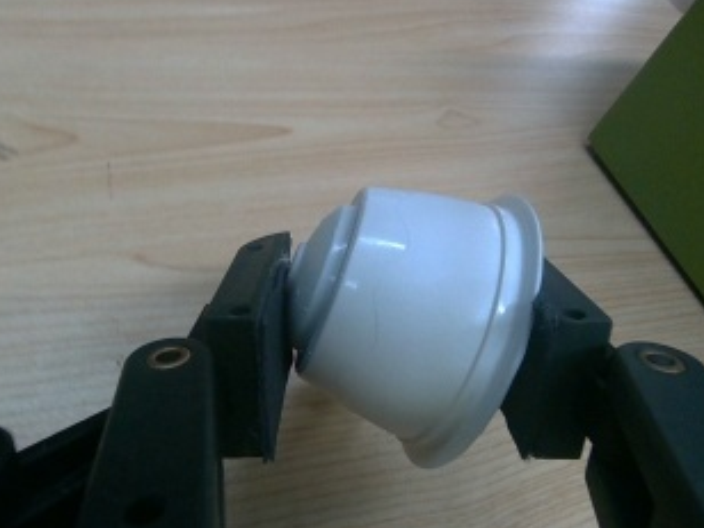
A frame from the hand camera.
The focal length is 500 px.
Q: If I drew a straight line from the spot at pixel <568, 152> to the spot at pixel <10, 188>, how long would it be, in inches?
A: 8.1 inches.
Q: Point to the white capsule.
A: <419, 318>
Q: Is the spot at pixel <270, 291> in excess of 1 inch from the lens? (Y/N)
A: Y.
